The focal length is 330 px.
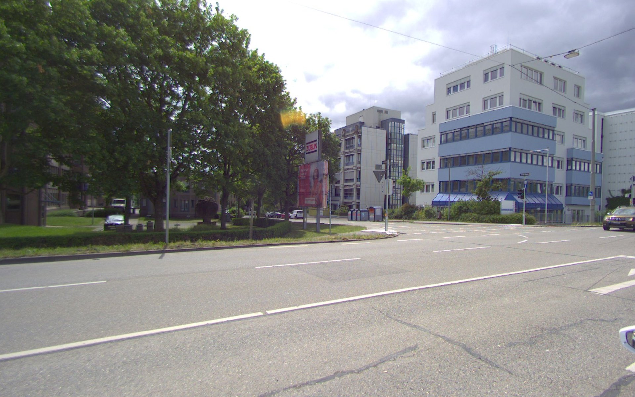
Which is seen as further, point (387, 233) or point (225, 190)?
point (225, 190)

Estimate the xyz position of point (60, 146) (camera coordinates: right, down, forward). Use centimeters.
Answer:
(-1036, -208, 1301)

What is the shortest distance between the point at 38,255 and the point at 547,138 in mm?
54336

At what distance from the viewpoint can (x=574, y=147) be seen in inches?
1918

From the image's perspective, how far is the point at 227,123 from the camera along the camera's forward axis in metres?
17.6

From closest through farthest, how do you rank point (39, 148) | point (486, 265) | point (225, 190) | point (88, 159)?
point (486, 265) < point (39, 148) < point (88, 159) < point (225, 190)

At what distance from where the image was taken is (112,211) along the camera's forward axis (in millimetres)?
45502

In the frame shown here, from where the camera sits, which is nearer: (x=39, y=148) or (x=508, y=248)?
(x=508, y=248)

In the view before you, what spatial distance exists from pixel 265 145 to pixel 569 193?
4790 centimetres

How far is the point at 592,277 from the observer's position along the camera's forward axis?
6649 mm

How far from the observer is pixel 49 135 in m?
14.6

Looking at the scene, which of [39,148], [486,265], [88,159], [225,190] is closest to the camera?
[486,265]

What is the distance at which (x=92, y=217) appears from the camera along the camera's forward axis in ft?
133

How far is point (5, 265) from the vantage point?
760 cm

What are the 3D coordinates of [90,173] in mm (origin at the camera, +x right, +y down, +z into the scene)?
(-10011, -1169, 14227)

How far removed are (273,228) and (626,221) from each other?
2312 centimetres

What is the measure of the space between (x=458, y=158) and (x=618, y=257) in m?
40.9

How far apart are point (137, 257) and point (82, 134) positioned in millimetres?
8682

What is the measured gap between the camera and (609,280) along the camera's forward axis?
6.46 meters

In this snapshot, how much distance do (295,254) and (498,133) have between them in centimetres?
4160

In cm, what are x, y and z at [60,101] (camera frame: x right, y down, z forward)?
(-1122, -412, 1409)

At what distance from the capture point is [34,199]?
32.6 metres

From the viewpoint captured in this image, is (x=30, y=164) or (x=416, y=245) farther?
(x=30, y=164)
